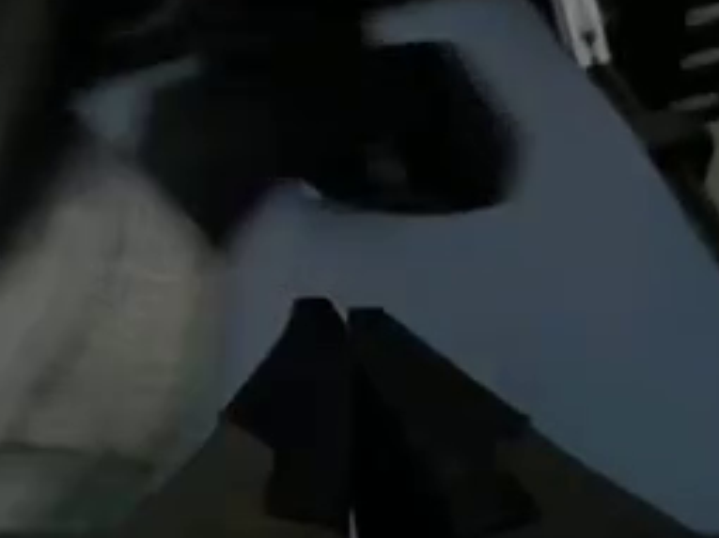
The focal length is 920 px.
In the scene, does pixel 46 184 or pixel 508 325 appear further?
pixel 508 325

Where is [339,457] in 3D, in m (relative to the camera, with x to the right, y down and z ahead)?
(-0.002, 0.014, 0.071)

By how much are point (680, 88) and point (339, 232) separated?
371 mm

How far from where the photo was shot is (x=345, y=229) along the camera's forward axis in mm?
497

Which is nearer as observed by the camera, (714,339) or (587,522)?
(587,522)

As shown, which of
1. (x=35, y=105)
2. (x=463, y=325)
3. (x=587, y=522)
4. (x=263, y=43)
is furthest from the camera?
(x=463, y=325)

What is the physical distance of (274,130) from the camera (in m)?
0.182

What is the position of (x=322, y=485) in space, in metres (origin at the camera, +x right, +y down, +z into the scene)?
(-0.003, 0.015, 0.066)

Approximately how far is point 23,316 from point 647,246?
38.2cm

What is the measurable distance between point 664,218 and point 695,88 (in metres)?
0.300

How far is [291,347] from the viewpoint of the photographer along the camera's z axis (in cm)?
9.4

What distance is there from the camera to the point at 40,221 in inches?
5.64

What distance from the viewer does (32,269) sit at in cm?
14.2

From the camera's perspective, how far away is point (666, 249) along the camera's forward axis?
46.6 centimetres

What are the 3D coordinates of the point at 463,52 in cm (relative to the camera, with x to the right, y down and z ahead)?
(6.5, -13.8, 57.7)

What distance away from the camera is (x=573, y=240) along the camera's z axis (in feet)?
1.559

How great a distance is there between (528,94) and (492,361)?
0.189 metres

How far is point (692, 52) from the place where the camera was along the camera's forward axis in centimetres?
70.6

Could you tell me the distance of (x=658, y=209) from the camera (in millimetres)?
483

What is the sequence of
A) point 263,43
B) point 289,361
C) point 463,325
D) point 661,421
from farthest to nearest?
point 463,325
point 661,421
point 263,43
point 289,361

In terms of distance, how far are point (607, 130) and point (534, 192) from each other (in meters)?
0.063

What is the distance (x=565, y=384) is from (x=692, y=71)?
39.5 cm

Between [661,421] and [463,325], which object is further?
[463,325]
